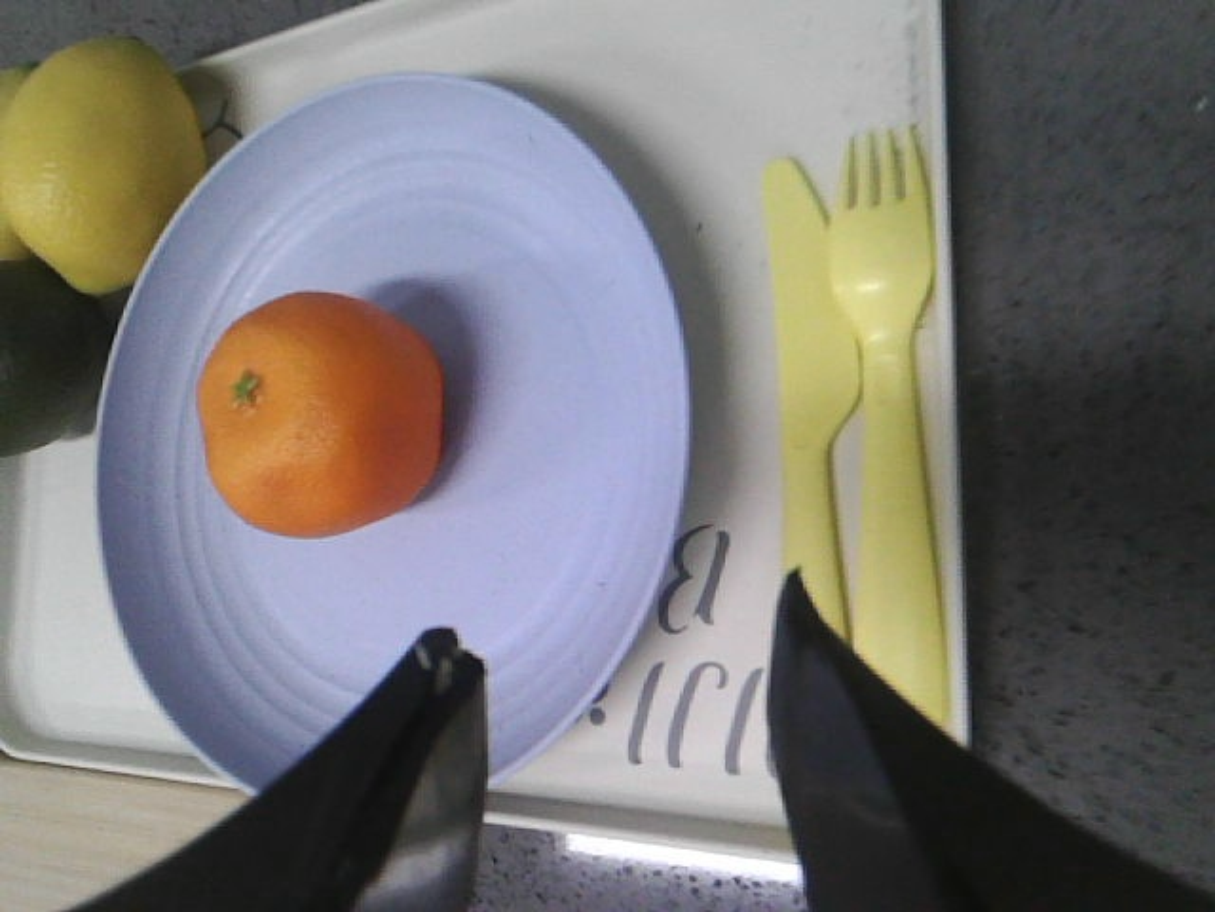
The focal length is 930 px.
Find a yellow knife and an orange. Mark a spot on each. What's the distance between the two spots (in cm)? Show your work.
Yellow knife: pixel (809, 401), depth ≈ 25.2 cm
Orange: pixel (321, 413), depth ≈ 24.8 cm
Difference across the image ≈ 13.0 cm
Depth difference = 25.2 - 24.8 = 0.4 cm
Distance = sqrt(difference across the image^2 + depth difference^2) = sqrt(13.0^2 + 0.4^2) = 13.0 cm
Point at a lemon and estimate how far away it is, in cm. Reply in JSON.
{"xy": [95, 164], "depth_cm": 31.0}
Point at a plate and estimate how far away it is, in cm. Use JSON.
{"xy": [551, 380], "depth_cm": 29.0}
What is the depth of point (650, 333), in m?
0.27
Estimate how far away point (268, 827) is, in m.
0.07
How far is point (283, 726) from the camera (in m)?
0.30
